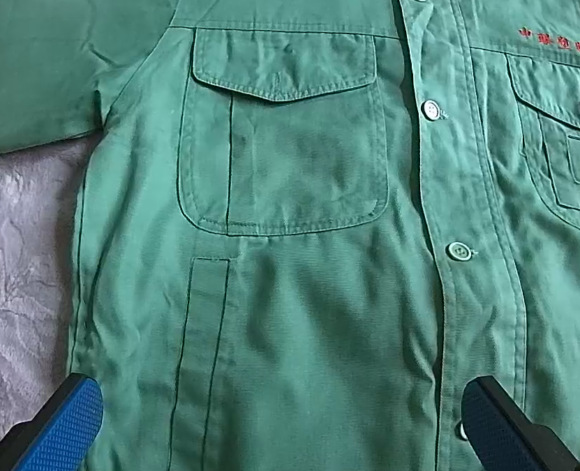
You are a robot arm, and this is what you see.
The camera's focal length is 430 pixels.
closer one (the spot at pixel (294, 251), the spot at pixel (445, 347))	the spot at pixel (445, 347)
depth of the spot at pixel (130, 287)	9.9 in
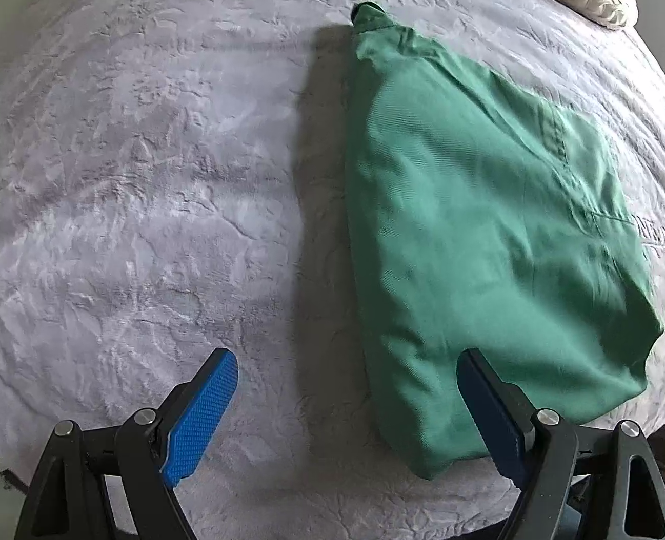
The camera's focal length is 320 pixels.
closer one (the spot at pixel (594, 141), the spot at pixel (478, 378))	the spot at pixel (478, 378)
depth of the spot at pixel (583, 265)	7.2 in
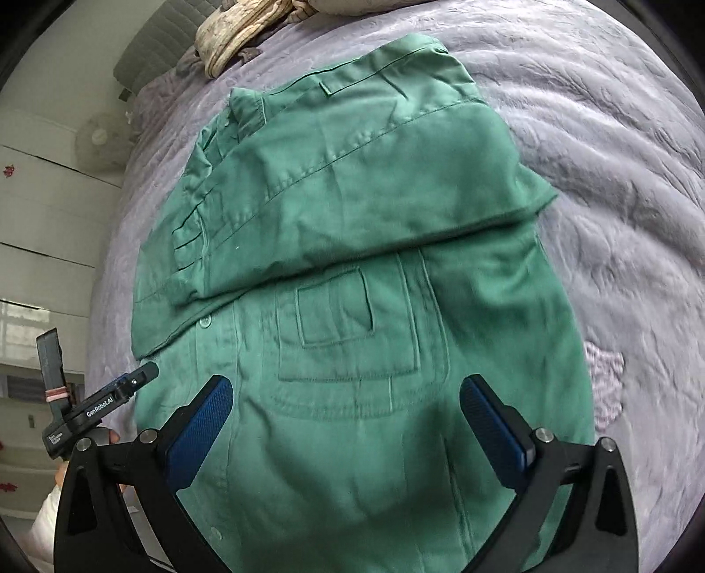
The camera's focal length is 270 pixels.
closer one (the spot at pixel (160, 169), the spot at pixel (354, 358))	the spot at pixel (354, 358)
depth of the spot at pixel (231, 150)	10.7 in
